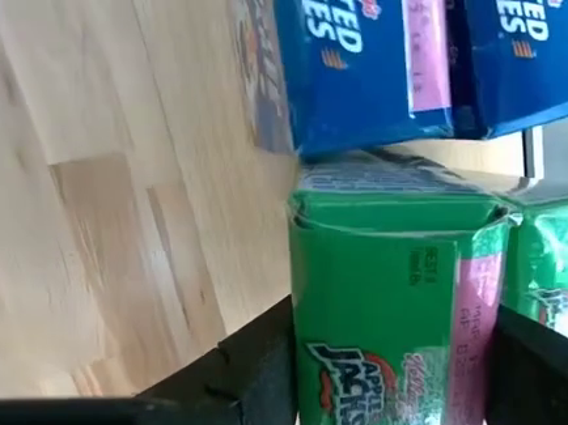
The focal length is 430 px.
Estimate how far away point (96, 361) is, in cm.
25.7
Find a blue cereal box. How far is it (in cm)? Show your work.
Location: (361, 46)
Edges: (285, 80), (446, 70)
Size in pixels = sqrt((446 - 285)**2 + (80 - 70)**2) = 161 px
Real size ~ 3.9 cm
Depth = focal length * real size / size in pixels = 430 * 3.9 / 161 = 10.4 cm
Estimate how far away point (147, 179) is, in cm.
24.4
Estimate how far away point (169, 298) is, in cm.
26.2
